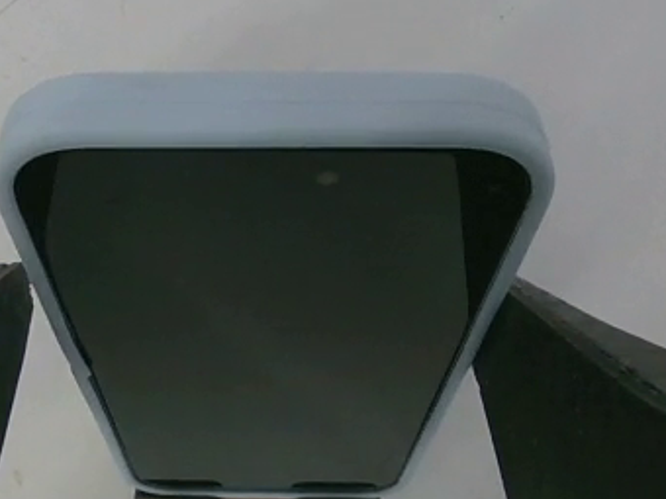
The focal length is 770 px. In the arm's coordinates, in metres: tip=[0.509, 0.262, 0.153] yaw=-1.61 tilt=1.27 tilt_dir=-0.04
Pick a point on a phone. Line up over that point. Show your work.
Phone: pixel (271, 306)
Where the gripper would land: (243, 280)
Offset right in the picture ≈ 0.004 m
Offset up in the picture ≈ -0.011 m
Picture right, in the arm's axes = (cos(yaw), sin(yaw)) = (cos(-1.61), sin(-1.61)) = (-0.039, -0.999)
Picture up, in the arm's axes = (-sin(yaw), cos(yaw)) = (0.999, -0.039)
Move = offset right × picture right + offset up × picture up = 0.004 × (-0.039, -0.999) + (-0.011) × (0.999, -0.039) = (-0.011, -0.004) m
Target = tip + move = (0.509, 0.262) + (-0.011, -0.004) = (0.498, 0.258) m
Length of the move = √((-0.011)² + (-0.004)²) = 0.012 m
Lined up already (within 0.02 m)? 0.012 < 0.02, so yes
